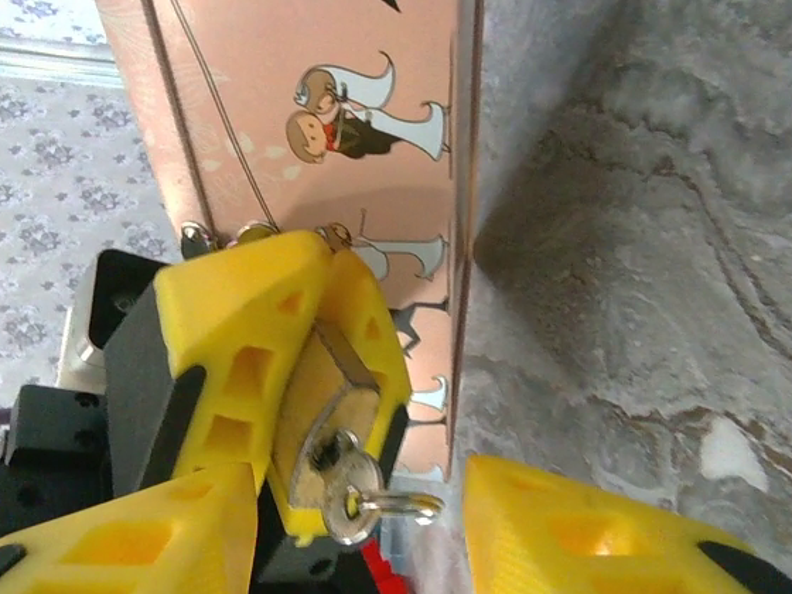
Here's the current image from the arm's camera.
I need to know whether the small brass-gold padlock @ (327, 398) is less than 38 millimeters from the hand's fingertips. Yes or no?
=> Yes.
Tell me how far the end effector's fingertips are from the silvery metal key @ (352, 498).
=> 0.3 centimeters.
